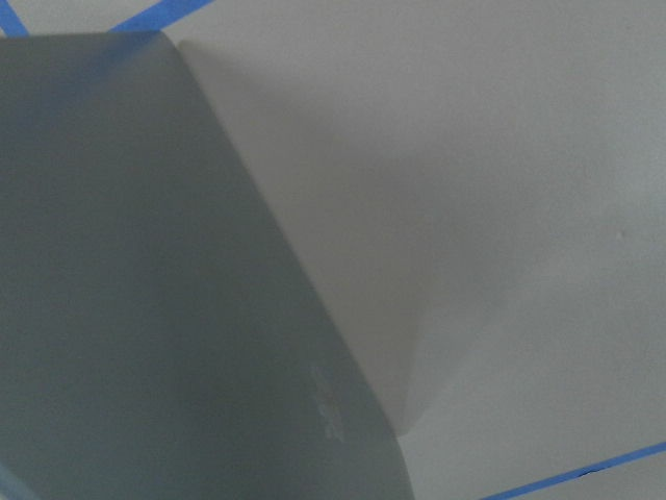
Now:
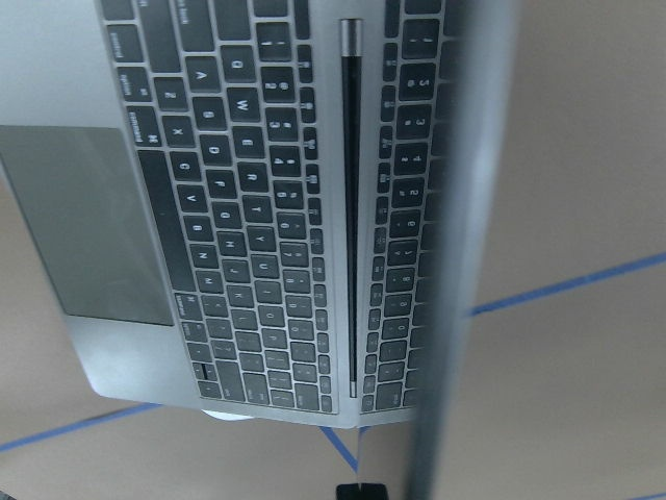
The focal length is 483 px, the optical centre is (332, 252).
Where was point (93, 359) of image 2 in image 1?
out of view
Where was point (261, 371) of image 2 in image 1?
out of view
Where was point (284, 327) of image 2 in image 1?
out of view
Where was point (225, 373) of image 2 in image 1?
out of view
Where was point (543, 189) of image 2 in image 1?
[648, 355]
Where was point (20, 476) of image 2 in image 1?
out of view
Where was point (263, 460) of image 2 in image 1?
out of view
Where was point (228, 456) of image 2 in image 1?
out of view
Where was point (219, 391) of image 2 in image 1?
out of view
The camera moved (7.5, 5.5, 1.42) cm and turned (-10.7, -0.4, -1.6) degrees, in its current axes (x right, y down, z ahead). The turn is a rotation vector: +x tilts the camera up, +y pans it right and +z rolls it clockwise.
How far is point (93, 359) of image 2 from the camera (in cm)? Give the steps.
In image 1: out of view, so can't triangulate
Depth by eye: about 38.7 cm
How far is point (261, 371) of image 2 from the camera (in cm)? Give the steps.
In image 1: out of view, so can't triangulate
Depth by eye: about 33.3 cm
